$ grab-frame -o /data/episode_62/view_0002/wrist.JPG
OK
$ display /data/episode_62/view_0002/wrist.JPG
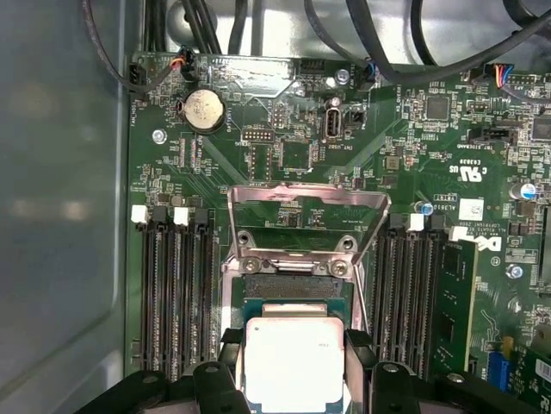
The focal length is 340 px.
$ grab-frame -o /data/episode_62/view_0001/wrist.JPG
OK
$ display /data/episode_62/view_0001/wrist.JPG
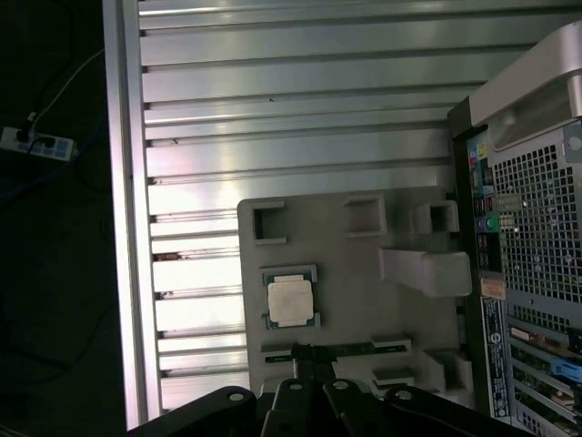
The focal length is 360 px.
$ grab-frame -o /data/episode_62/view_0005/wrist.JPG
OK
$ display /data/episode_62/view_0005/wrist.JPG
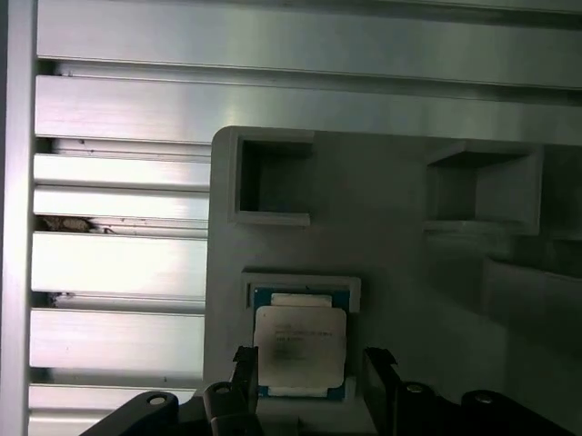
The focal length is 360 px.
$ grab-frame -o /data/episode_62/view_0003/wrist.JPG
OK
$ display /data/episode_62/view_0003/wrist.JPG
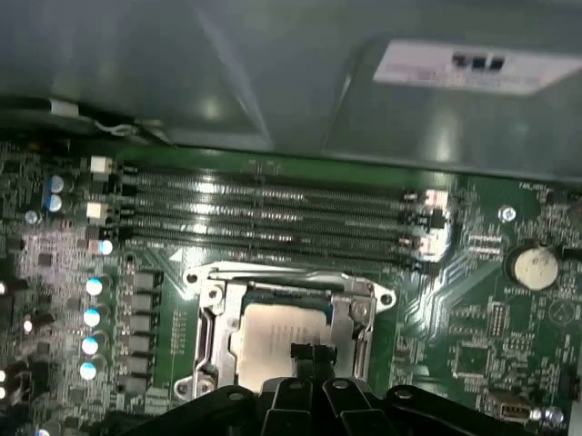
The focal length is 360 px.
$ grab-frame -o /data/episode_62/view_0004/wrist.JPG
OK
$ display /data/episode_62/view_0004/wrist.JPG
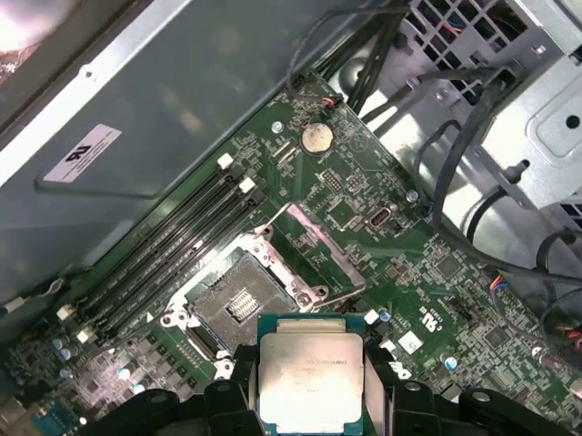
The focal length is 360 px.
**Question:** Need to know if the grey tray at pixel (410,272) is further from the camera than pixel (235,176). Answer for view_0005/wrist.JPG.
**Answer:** yes

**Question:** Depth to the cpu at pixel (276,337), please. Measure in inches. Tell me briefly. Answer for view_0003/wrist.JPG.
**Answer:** The cpu at pixel (276,337) has a depth from the camera of 6.7 in.

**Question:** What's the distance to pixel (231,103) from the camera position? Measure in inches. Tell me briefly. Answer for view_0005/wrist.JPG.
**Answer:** In camera coordinates, pixel (231,103) has a depth of 7.2 in.

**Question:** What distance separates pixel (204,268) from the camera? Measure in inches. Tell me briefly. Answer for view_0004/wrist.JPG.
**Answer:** Pixel (204,268) sits 9.8 in from the camera.

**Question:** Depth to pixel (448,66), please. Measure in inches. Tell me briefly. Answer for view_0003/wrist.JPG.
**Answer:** Measured from the camera, pixel (448,66) is 2.4 in away.

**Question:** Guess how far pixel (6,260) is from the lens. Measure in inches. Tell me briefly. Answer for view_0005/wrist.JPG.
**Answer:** Pixel (6,260) lies at roughly 7.2 in from the camera.

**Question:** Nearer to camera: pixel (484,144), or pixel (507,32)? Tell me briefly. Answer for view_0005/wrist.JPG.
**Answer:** Looking at pixel (484,144) and pixel (507,32), the camera sits closer to pixel (484,144).

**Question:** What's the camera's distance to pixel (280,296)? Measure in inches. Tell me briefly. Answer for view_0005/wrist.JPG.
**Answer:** Pixel (280,296) is at a depth of 6.6 in.

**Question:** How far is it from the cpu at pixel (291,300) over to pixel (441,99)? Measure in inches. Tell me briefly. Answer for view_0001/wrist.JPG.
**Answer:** Taking depth into account, the cpu at pixel (291,300) and pixel (441,99) are 10.5 in apart.

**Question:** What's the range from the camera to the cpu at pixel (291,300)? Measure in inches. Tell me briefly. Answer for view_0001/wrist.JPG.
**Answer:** Relative to the camera, the cpu at pixel (291,300) sits at a depth of 13.8 in.

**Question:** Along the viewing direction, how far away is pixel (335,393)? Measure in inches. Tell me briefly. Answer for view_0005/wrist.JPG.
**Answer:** Looking through the camera, pixel (335,393) is about 6.8 in away.

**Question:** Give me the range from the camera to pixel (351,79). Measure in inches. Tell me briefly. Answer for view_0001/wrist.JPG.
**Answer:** Relative to the camera, pixel (351,79) sits at a depth of 15.0 in.

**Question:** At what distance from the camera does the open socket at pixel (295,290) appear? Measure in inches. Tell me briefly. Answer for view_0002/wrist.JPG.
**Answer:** Looking through the camera, the open socket at pixel (295,290) is about 6.0 in away.

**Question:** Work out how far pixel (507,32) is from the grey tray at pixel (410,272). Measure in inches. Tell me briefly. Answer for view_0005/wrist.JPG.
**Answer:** The Euclidean distance from pixel (507,32) to the grey tray at pixel (410,272) measures 5.4 in.

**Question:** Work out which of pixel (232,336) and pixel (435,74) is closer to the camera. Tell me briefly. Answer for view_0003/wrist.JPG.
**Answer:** Of the two, pixel (232,336) and pixel (435,74), the one nearest the camera is pixel (435,74).

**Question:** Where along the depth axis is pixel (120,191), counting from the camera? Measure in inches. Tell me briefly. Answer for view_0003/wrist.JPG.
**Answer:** The range from the camera to pixel (120,191) is 6.6 in.

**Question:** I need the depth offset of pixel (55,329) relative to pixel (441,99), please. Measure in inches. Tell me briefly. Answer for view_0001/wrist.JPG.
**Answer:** The extra depth of pixel (55,329) over pixel (441,99) is 30.2 in.

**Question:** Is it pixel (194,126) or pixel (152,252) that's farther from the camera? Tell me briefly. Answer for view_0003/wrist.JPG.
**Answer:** Out of pixel (194,126) and pixel (152,252), the one further from the camera is pixel (152,252).

